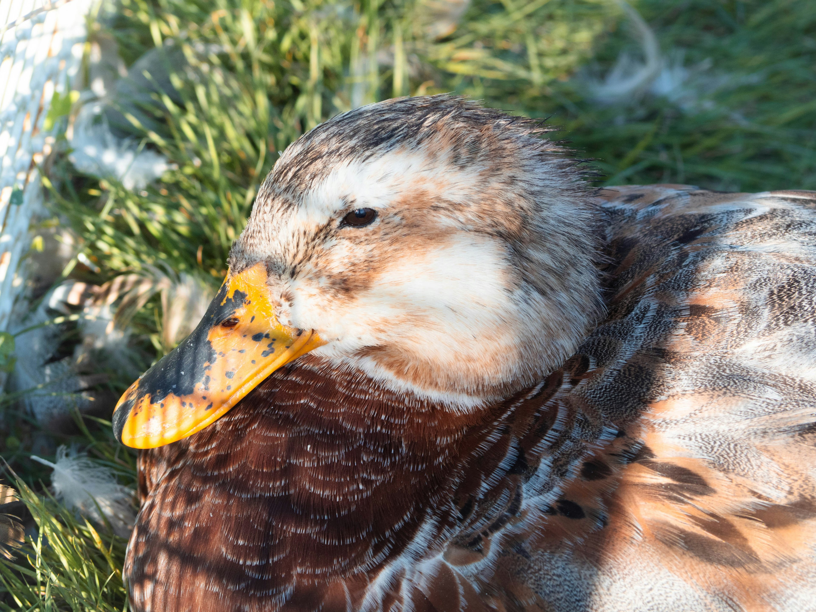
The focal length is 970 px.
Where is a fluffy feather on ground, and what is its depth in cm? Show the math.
Position in the image: (91, 489)
Endpoints: (33, 454), (132, 523)
Apparent size = √((132 - 33)² + (523 - 454)²) = 121 px
Actual size ≈ 3.2 cm
Distance = focal length · actual size / apparent size = 970 · 3.2 / 121 = 25.7 cm
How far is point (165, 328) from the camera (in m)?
0.287
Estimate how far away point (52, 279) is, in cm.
30.8
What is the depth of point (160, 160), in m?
0.325
